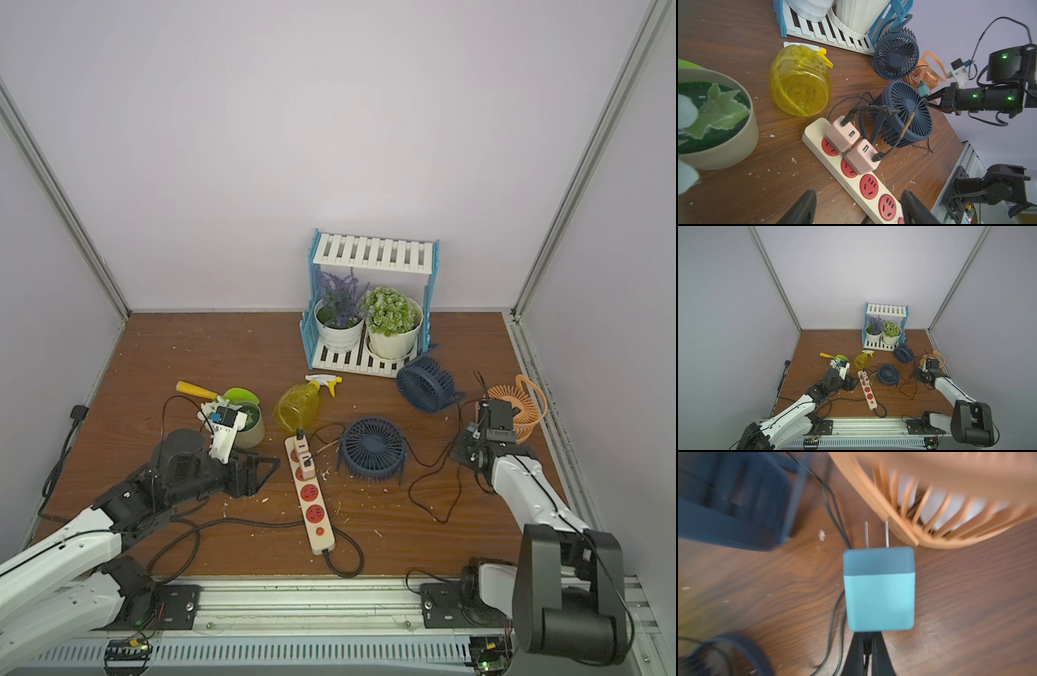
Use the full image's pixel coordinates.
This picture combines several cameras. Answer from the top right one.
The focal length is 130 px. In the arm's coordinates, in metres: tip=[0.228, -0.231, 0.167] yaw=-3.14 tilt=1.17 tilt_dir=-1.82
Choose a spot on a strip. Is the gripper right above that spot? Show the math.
Strip: at (813, 130)
Spot straight below the gripper: (811, 206)
Offset right in the image ~ -0.027 m
Offset up in the image ~ 0.097 m
Image right, in the arm's axes = (cos(yaw), sin(yaw)) = (cos(-3.14), sin(-3.14)) = (-1.000, -0.002)
Image up, in the arm's axes = (-sin(yaw), cos(yaw)) = (0.002, -1.000)
Move = offset right * image right + offset up * image up = -0.027 * (-1.000, -0.002) + 0.097 * (0.002, -1.000) = (0.027, -0.097) m
Target = tip + move = (0.228, -0.231) + (0.027, -0.097) = (0.255, -0.328) m
Distance to move = sqrt(0.027**2 + (-0.097)**2) = 0.101 m
Lined up (within 0.02 m)? 0.101 >= 0.02, so no
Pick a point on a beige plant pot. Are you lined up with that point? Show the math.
Beige plant pot: at (722, 147)
Spot straight below the gripper: (811, 206)
Offset right in the image ~ -0.109 m
Offset up in the image ~ 0.036 m
Image right, in the arm's axes = (cos(yaw), sin(yaw)) = (cos(-3.14), sin(-3.14)) = (-1.000, -0.002)
Image up, in the arm's axes = (-sin(yaw), cos(yaw)) = (0.002, -1.000)
Move = offset right * image right + offset up * image up = -0.109 * (-1.000, -0.002) + 0.036 * (0.002, -1.000) = (0.109, -0.036) m
Target = tip + move = (0.228, -0.231) + (0.109, -0.036) = (0.337, -0.267) m
Distance to move = sqrt(0.109**2 + (-0.036)**2) = 0.115 m
Lined up (within 0.02 m)? 0.115 >= 0.02, so no
